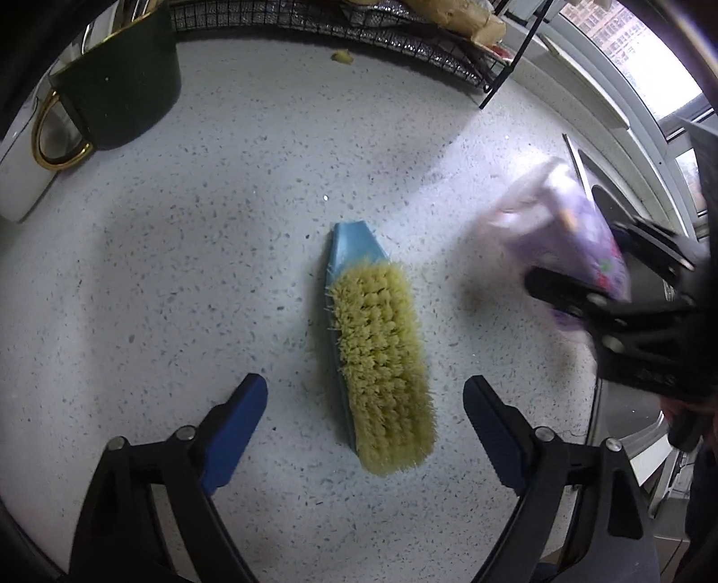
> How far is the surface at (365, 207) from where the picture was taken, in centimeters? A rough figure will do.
About 14 cm.
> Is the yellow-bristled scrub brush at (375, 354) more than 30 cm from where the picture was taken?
No
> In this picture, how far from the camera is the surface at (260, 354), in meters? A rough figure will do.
That's 0.12 m.
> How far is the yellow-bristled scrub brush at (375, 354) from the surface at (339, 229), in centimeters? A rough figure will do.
Just about 6 cm.
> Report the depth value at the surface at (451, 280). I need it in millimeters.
It's 149 mm away.
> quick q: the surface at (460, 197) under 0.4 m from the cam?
Yes
